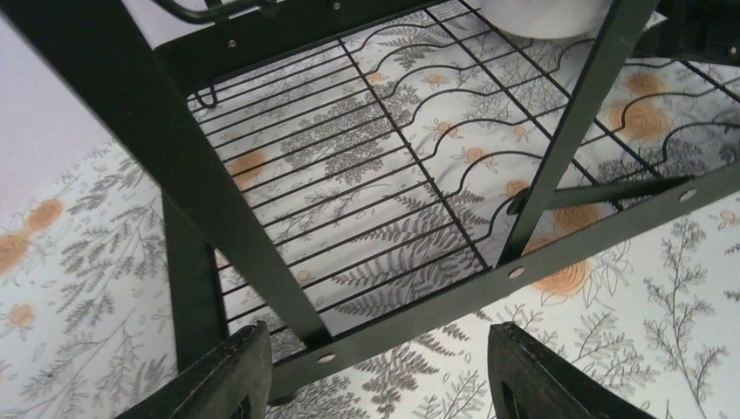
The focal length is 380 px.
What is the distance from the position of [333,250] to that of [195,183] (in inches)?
7.64

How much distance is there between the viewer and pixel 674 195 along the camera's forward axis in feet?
0.586

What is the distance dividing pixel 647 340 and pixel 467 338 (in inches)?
3.82

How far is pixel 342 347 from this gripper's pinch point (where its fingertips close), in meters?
0.080

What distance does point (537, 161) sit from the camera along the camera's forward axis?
0.914 feet

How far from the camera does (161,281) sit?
0.265m

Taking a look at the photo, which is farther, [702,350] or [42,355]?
[42,355]

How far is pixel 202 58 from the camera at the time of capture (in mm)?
321

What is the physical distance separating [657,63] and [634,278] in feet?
0.676

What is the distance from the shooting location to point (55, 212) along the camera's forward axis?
1.022 ft

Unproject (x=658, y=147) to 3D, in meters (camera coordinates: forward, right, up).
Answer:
(0.272, 0.209, 0.045)

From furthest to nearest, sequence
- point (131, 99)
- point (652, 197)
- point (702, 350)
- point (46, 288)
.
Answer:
point (46, 288) → point (702, 350) → point (652, 197) → point (131, 99)

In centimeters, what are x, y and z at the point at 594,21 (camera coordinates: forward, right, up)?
(30.8, 18.4, 15.4)

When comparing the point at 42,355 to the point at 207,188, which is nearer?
the point at 207,188

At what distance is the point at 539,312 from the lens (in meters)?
0.221

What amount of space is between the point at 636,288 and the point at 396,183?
16.5cm

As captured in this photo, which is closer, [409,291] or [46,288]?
[409,291]

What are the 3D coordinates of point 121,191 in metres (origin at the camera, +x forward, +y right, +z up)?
(0.315, -0.210, 0.014)

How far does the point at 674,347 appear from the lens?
0.663 feet

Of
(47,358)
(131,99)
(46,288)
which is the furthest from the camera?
(46,288)

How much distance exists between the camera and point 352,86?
349mm

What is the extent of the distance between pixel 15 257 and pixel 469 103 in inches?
15.12

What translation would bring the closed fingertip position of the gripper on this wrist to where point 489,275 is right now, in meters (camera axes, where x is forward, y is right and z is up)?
(0.072, 0.050, 0.005)

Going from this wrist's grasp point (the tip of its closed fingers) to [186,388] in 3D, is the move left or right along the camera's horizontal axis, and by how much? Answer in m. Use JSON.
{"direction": "left", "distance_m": 0.032}

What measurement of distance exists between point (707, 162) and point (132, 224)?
426 millimetres

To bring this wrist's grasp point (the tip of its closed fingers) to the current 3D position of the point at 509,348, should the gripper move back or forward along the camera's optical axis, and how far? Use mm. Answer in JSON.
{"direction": "back", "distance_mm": 20}

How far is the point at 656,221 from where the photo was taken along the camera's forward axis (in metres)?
0.201
